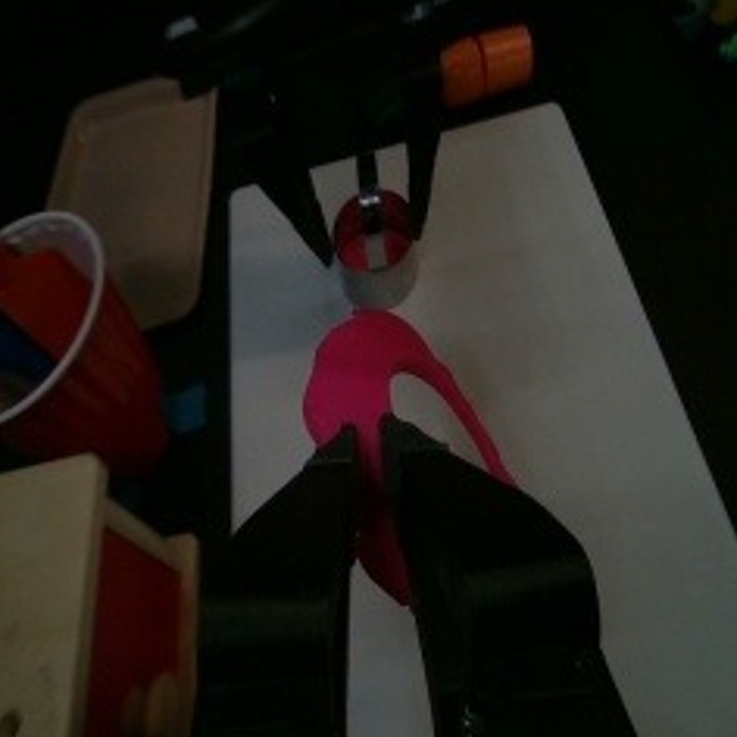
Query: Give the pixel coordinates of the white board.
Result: (554,310)
